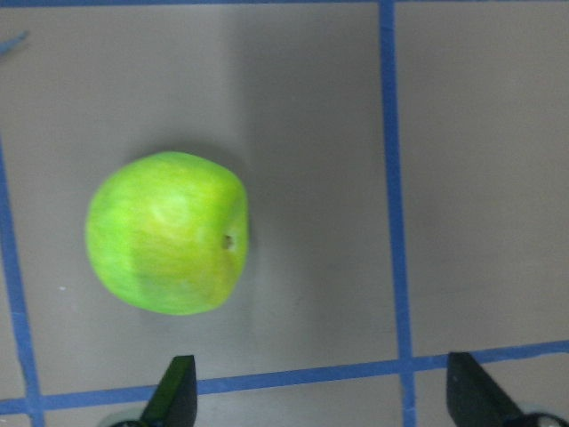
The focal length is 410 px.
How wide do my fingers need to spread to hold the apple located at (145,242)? 83 mm.
